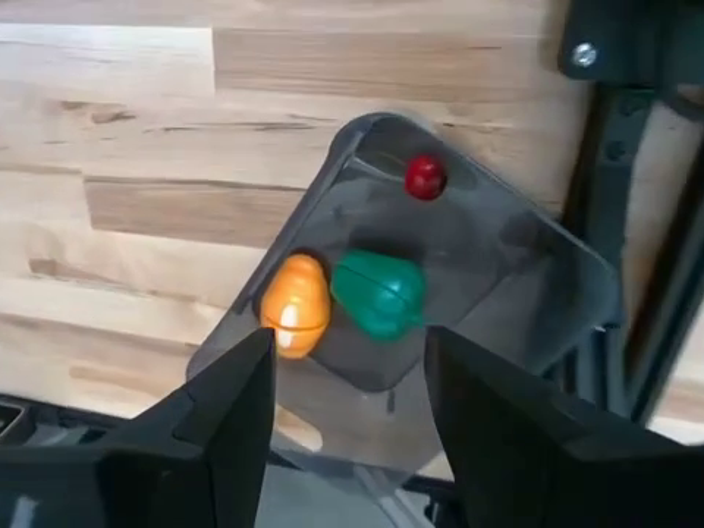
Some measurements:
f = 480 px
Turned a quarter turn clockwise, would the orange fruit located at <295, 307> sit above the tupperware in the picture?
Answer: yes
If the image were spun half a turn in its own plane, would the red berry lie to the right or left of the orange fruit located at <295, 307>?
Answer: left
